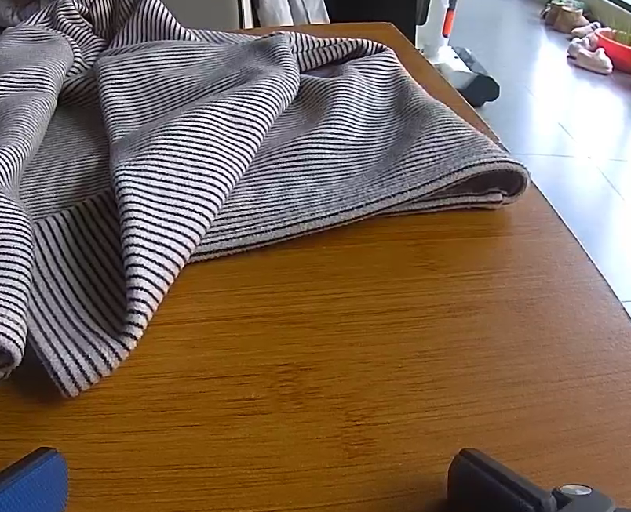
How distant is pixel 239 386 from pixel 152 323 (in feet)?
0.144

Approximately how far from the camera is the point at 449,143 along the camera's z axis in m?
0.273

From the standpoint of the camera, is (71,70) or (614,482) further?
(71,70)

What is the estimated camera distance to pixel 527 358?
18.9 cm

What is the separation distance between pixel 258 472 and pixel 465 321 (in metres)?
0.093

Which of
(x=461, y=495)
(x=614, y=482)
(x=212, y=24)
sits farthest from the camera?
(x=212, y=24)

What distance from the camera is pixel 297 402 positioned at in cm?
17.4

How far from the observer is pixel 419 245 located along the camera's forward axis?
9.42 inches

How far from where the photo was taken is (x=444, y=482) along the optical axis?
151mm

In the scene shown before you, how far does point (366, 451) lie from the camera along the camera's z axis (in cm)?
15.9

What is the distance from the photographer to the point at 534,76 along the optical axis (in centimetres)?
205.0

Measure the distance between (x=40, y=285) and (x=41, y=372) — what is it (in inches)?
1.21

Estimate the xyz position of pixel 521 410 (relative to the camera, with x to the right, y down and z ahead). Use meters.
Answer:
(0.065, 0.047, 0.171)

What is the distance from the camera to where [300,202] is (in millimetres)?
248

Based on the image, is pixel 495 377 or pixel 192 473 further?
pixel 495 377

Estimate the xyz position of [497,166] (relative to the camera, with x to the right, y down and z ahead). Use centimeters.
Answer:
(8.0, -4.0, 24.6)

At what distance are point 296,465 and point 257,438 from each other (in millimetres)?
15

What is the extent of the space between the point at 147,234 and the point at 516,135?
5.195 feet

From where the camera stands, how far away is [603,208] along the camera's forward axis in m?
1.302

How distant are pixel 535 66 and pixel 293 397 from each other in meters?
2.335

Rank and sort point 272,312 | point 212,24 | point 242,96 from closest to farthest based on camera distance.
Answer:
point 272,312, point 242,96, point 212,24

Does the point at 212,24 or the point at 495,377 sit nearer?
the point at 495,377

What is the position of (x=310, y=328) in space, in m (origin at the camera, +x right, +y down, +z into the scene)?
(-0.002, 0.025, 0.200)
